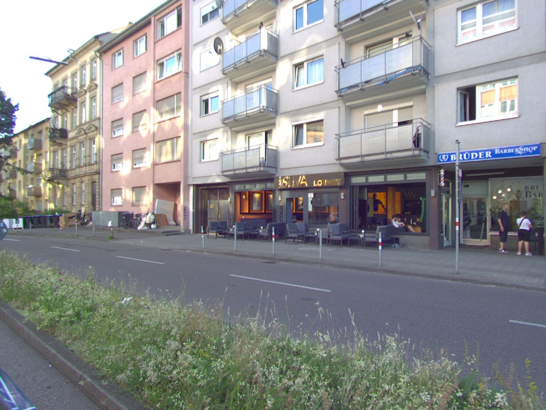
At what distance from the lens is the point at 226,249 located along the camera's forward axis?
14.8 m

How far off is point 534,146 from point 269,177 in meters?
11.2

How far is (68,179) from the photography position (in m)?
36.5

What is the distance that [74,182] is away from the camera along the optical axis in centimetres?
3587

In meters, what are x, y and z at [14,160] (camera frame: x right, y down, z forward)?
(-36.21, -6.07, 49.98)

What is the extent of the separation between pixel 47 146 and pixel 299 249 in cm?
3938

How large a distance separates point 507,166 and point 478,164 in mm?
1386

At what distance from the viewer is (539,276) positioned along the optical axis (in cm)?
810

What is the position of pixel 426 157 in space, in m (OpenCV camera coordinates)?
(5.66, -1.71, 12.88)

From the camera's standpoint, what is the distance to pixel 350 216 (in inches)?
610

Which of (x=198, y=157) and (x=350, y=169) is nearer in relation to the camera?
(x=350, y=169)

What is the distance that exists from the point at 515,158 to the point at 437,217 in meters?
3.10

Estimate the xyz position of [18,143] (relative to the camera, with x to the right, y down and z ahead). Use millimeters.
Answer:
(-35351, -8248, 49470)

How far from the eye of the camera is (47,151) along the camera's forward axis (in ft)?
135

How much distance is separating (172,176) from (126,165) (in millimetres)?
7394

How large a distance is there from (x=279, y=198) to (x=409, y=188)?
25.6 ft

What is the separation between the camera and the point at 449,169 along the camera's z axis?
46.0 ft

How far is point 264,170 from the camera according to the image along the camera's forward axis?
17.3 metres

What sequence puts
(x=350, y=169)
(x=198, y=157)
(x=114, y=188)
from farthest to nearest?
(x=114, y=188) > (x=198, y=157) > (x=350, y=169)

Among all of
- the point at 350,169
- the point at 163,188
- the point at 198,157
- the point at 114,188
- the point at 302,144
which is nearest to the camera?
the point at 350,169

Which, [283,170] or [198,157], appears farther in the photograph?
[198,157]

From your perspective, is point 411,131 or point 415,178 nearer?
point 411,131

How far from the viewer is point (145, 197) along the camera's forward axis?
26840mm
